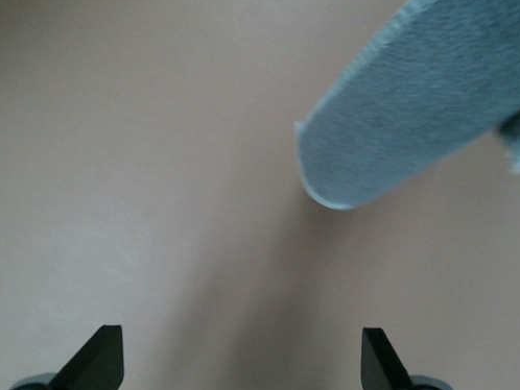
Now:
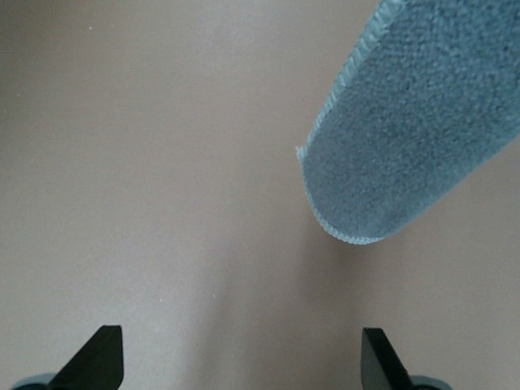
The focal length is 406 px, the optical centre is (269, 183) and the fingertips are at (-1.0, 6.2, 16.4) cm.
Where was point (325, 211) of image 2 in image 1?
[311, 177]
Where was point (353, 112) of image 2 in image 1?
[349, 101]
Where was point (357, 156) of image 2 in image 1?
[346, 137]
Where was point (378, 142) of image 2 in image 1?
[364, 128]
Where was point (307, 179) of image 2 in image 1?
[301, 149]
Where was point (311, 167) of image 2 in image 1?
[306, 140]
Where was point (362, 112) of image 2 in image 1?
[356, 103]
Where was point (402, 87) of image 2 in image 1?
[389, 90]
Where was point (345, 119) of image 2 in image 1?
[341, 106]
